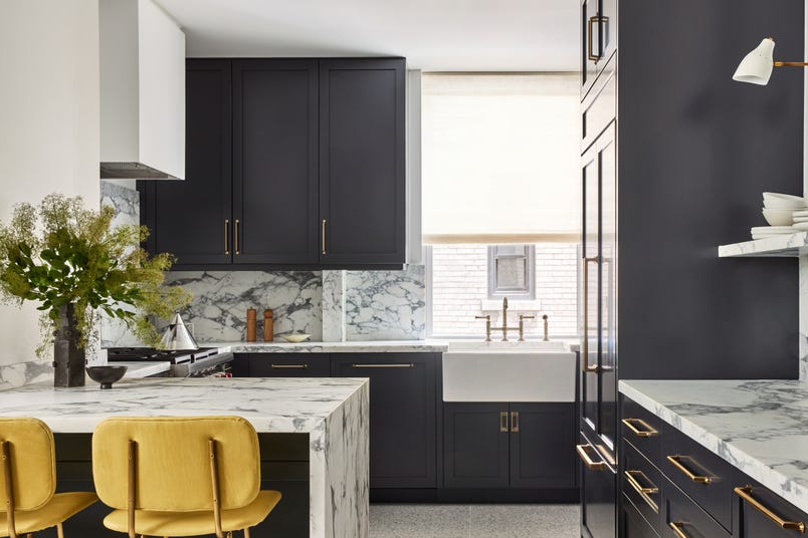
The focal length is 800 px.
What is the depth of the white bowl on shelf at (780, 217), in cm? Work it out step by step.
Opposite edges: (762, 215), (793, 216)
True span ~ 9.5 cm
Span in pixels = sqrt((793 - 762)**2 + (216 - 215)**2) = 31 px
Depth = focal length * true span / span in pixels = 800 * 9.5 / 31 = 245.2 cm
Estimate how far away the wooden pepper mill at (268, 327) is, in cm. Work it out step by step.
Opposite edges: (268, 308), (268, 341)
True span ~ 21.3 cm
Span in pixels = 341 - 308 = 33 px
Depth = focal length * true span / span in pixels = 800 * 21.3 / 33 = 516.4 cm
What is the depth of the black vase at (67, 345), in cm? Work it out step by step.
Opposite edges: (69, 303), (69, 387)
True span ~ 27.7 cm
Span in pixels = 387 - 303 = 84 px
Depth = focal length * true span / span in pixels = 800 * 27.7 / 84 = 263.8 cm
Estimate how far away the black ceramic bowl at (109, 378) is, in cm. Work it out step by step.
Opposite edges: (86, 370), (127, 370)
True span ~ 13.3 cm
Span in pixels = 127 - 86 = 41 px
Depth = focal length * true span / span in pixels = 800 * 13.3 / 41 = 259.5 cm
